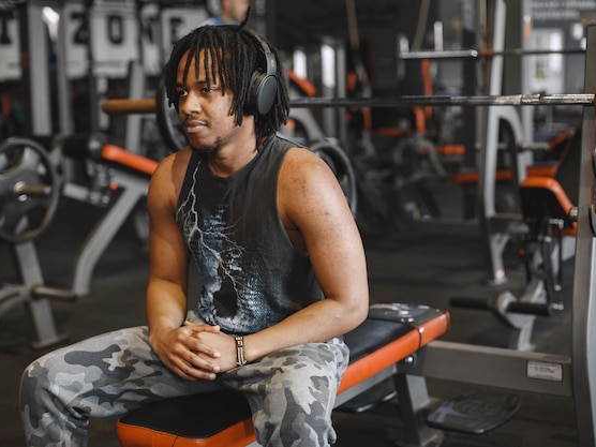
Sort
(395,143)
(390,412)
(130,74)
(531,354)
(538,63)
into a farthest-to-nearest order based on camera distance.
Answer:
(538,63) > (395,143) > (130,74) > (390,412) > (531,354)

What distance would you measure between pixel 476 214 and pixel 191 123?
147 inches

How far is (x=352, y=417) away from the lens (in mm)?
2244

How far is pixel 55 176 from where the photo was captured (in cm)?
300

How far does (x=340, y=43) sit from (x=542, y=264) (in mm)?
3471

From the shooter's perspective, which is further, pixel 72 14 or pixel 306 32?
pixel 306 32

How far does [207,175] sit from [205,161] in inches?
1.5

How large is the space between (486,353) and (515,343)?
3.17ft

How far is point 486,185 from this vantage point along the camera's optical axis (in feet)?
12.0

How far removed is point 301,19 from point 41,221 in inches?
311

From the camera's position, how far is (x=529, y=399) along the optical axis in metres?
2.34

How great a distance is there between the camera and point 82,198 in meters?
4.16

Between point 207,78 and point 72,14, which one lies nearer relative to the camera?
point 207,78

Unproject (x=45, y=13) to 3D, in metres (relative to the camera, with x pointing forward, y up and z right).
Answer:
(5.83, 1.49, -1.79)

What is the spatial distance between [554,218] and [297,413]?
162 cm

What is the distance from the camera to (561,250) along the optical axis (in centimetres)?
286

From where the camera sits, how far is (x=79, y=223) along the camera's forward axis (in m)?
5.99

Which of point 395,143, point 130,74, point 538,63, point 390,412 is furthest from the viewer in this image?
point 538,63

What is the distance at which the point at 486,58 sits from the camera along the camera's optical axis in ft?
11.8

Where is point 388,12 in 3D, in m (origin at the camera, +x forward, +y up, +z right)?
(9.86, 2.53, 1.09)

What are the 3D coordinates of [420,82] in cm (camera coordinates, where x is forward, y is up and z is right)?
(670, 115, 100)

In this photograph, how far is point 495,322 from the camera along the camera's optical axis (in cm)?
311

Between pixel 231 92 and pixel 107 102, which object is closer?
pixel 231 92
